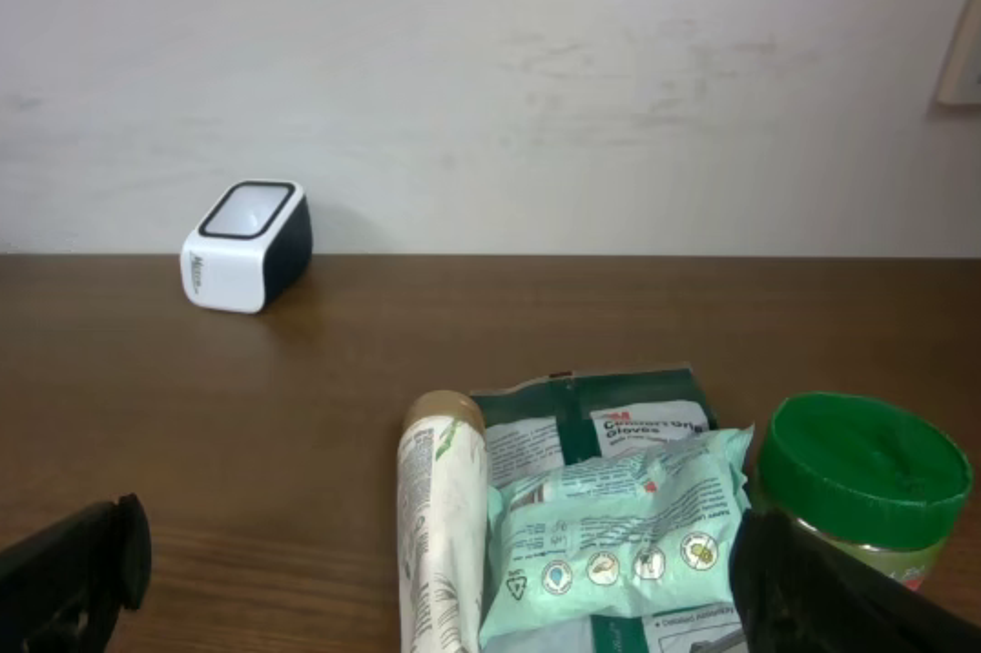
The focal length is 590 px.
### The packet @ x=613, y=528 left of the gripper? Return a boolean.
False

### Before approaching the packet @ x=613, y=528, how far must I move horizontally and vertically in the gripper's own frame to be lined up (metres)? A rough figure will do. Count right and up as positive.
0.08, -0.10

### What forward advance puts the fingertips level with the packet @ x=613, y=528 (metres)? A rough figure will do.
0.11

